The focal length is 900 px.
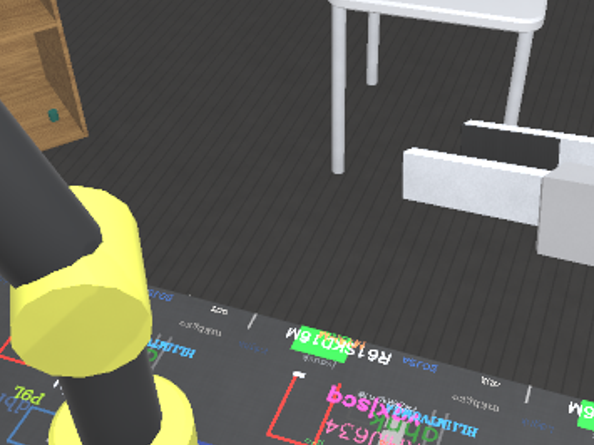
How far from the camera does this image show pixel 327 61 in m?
2.489

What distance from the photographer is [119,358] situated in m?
0.429

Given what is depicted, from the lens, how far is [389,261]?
1.909m

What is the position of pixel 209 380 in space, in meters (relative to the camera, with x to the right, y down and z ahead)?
(-0.056, 0.103, 0.580)

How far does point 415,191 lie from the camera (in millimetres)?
286

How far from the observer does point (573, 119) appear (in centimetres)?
227.0

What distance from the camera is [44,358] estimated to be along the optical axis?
0.417 metres

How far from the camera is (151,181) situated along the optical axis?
212.5cm

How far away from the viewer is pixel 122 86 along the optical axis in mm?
2417

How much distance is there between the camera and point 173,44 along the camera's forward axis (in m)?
2.564
